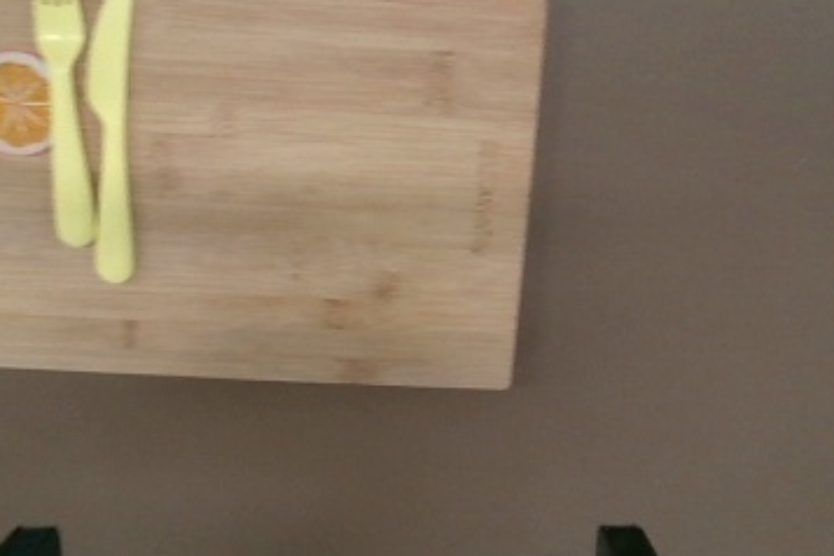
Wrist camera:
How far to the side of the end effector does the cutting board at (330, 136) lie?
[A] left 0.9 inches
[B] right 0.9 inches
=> A
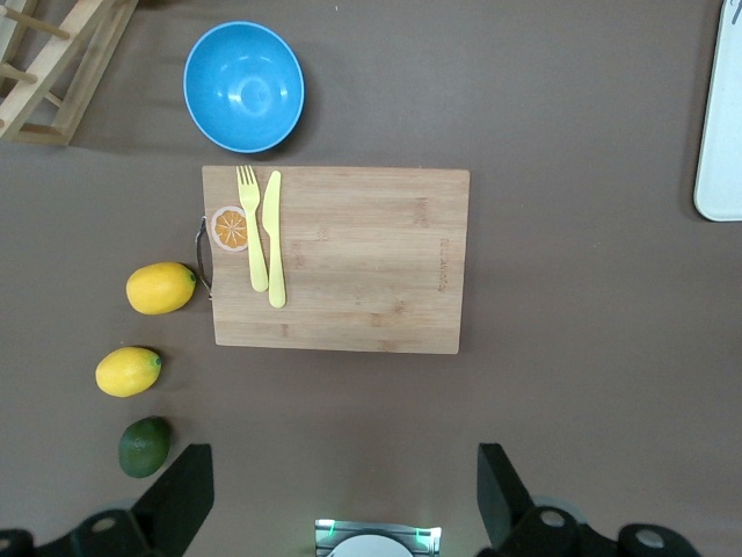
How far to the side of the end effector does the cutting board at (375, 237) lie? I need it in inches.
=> Right 0.4 inches
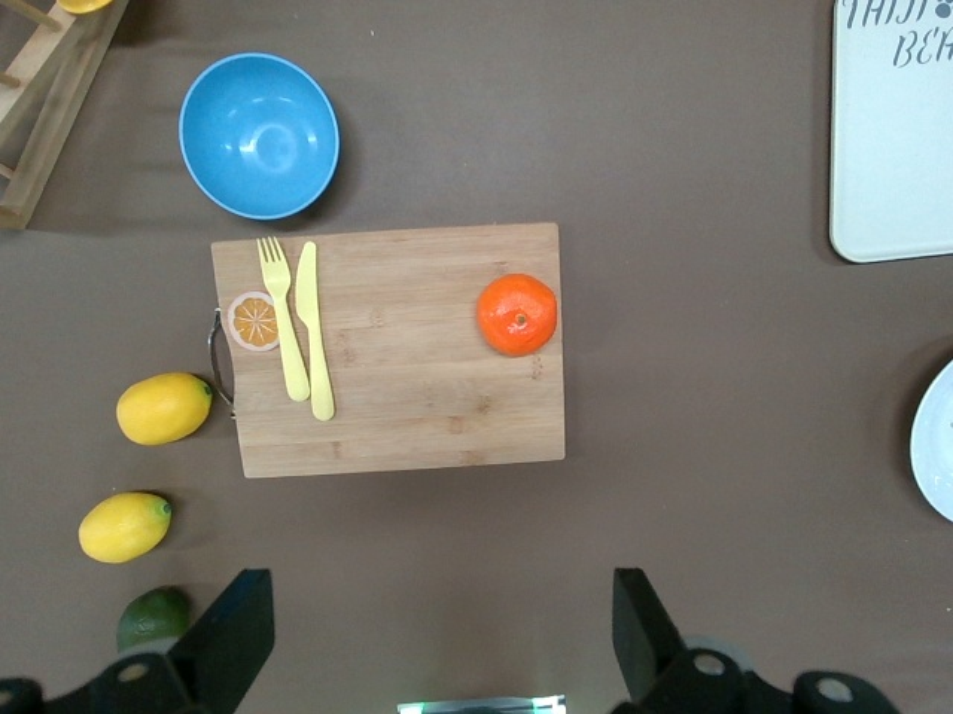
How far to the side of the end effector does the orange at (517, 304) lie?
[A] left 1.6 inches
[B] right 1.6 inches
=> B
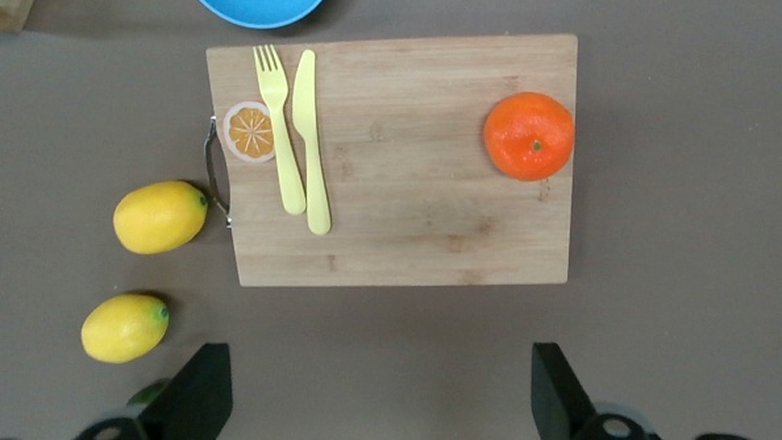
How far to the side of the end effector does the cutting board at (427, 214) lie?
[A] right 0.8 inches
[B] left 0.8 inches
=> A
